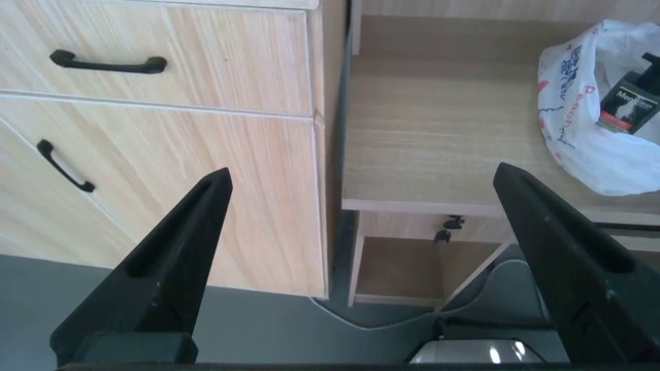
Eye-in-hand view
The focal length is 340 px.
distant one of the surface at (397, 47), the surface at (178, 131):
The surface at (397, 47)
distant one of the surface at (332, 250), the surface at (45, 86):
The surface at (332, 250)
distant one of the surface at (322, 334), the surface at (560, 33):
The surface at (322, 334)
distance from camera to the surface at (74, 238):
85.2 cm
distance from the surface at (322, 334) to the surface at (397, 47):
81.7 cm
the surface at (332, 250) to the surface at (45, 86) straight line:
62.7 cm
